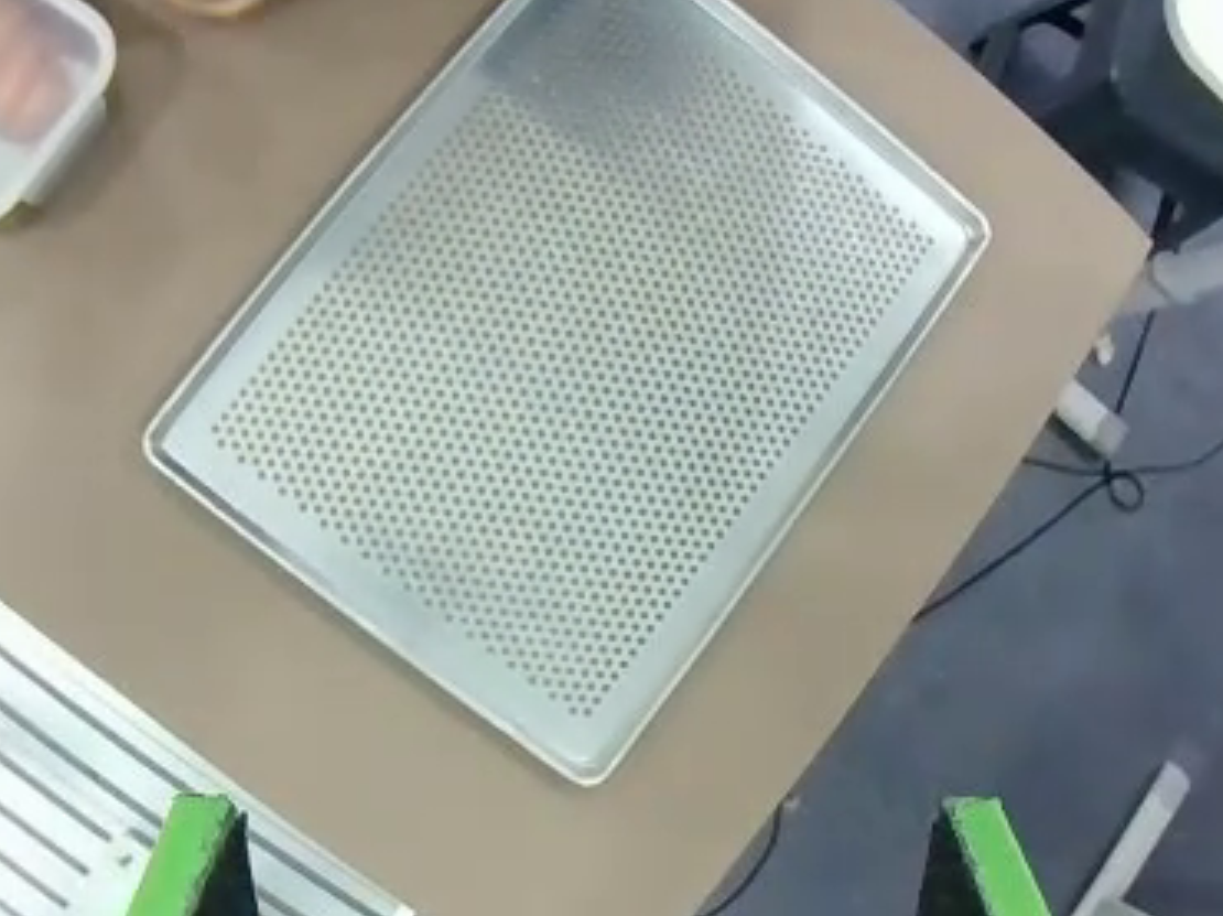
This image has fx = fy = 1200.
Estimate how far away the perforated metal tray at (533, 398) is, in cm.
68.7
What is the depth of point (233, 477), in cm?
61.6
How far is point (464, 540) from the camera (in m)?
0.64
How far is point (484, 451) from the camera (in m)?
0.64
